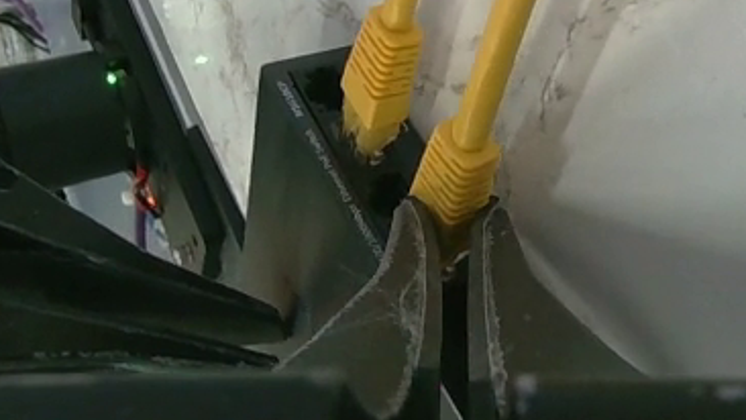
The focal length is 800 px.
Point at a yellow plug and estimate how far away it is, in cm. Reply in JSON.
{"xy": [386, 56], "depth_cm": 15.3}
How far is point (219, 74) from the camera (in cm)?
30.1
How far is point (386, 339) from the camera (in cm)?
8.5
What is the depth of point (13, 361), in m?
0.163
